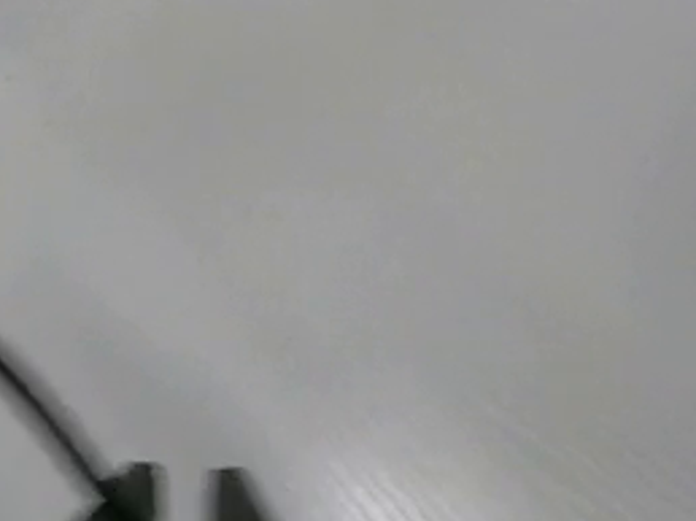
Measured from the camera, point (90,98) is 50 cm away.
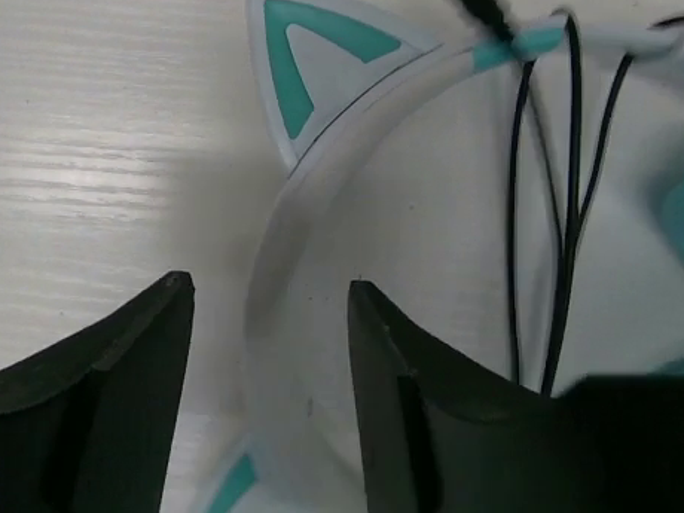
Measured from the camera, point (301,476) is 18 cm away.
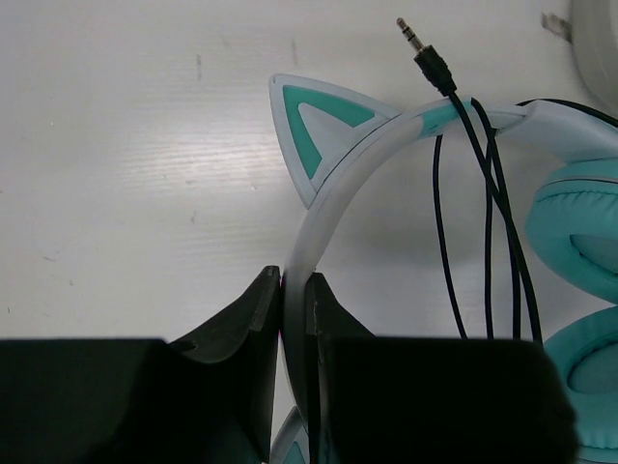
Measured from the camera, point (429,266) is 28 cm away.
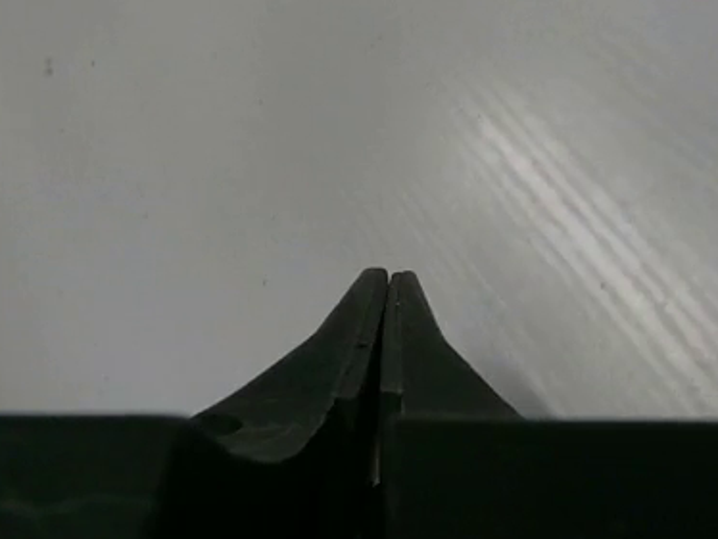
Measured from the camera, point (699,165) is 17 cm away.
